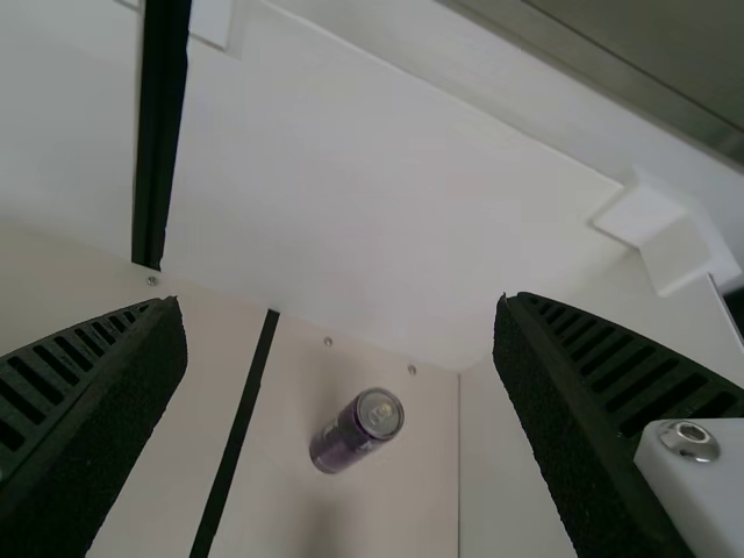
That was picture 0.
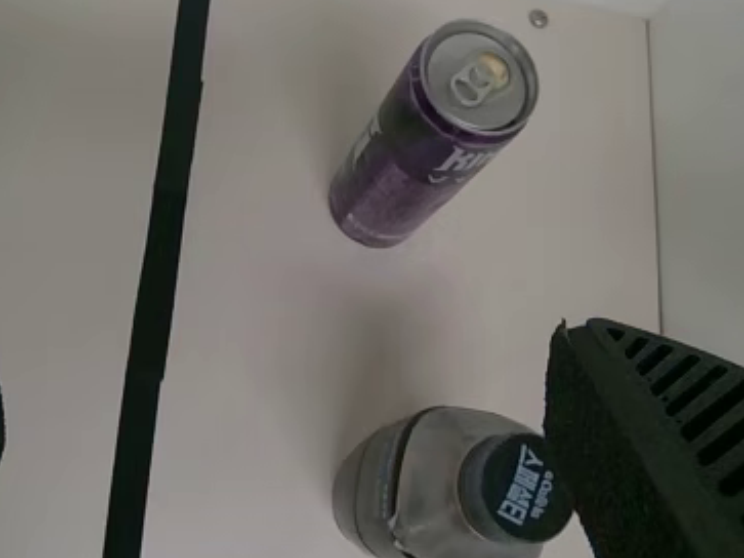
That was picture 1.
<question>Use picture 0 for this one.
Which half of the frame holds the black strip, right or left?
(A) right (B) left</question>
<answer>(B)</answer>
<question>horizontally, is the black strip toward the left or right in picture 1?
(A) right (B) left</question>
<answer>(B)</answer>
